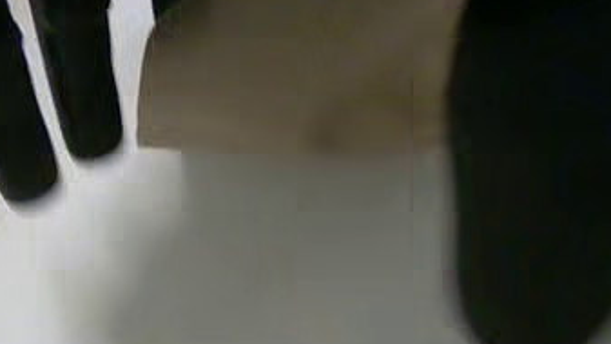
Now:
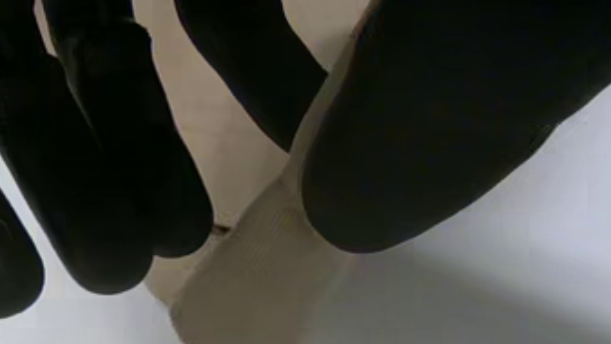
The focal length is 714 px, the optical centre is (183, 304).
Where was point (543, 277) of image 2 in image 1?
out of view
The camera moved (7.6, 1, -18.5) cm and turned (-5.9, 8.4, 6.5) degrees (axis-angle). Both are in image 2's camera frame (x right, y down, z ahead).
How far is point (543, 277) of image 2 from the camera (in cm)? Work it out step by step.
Same point in image 1: out of view, so can't triangulate
Depth ≈ 18.9 cm
